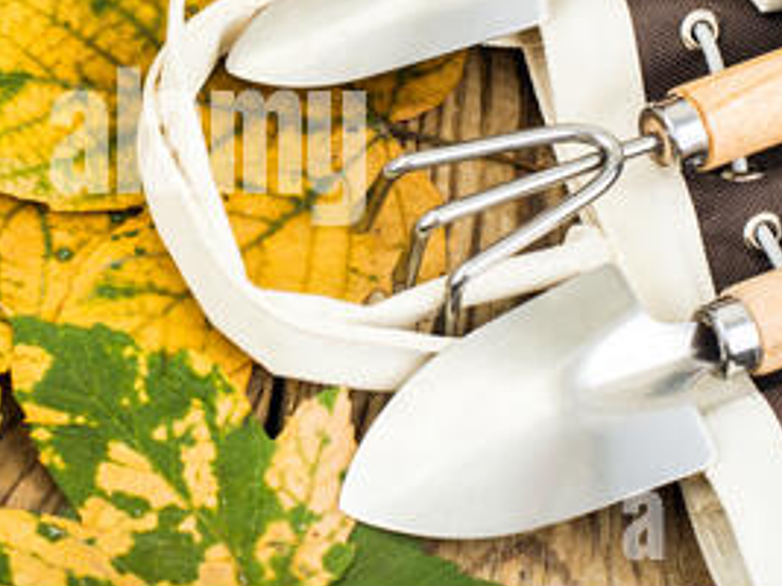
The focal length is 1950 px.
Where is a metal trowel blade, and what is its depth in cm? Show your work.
Pixel: (534, 420)
Endpoints: (341, 502), (692, 353)
Size in the image = √((692 - 341)² + (502 - 353)²) = 381 px
Physical size ≈ 14.3 cm
Depth = focal length · physical size / size in the image = 1950 · 14.3 / 381 = 73.2 cm
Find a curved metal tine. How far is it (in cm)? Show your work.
Pixel: (481, 153)
Endpoints: (370, 188), (598, 130)
Size in the image = √((598 - 370)² + (188 - 130)²) = 235 px
Physical size ≈ 9.0 cm
Depth = focal length · physical size / size in the image = 1950 · 9.0 / 235 = 74.7 cm
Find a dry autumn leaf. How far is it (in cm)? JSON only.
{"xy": [153, 479], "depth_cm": 72.1}
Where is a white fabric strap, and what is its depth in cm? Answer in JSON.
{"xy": [203, 209], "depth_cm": 75.3}
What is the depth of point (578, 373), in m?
0.727
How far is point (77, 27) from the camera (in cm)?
80.8
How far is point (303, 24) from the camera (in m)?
0.800
